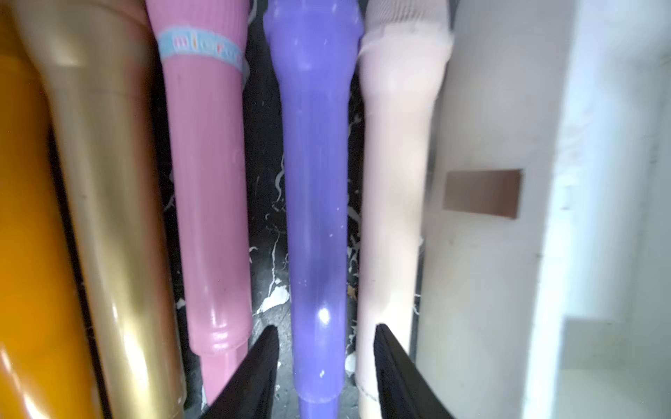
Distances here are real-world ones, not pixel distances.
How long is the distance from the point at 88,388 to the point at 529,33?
26.8 cm

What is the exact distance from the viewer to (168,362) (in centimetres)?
12.2

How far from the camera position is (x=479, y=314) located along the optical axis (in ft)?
0.389

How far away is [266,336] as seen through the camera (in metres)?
0.085

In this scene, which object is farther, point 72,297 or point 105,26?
point 72,297

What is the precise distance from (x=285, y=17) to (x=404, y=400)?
0.445 ft

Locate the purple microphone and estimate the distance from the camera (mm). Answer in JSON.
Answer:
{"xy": [312, 181], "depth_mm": 115}

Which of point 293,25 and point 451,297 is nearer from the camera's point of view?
point 293,25

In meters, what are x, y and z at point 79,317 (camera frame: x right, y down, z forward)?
(-0.128, 0.054, 0.120)

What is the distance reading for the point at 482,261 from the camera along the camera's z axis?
0.389ft

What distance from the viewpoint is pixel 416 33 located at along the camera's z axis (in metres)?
0.106

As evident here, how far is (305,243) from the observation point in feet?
0.387

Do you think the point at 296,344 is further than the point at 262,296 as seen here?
No

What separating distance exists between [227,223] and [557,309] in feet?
0.473

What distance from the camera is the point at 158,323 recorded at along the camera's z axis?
11.7 cm

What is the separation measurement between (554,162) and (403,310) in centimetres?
9.4

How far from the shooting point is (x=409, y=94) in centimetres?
11.6

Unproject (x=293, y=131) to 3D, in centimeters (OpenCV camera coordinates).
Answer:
(-1.7, -3.3, 11.3)
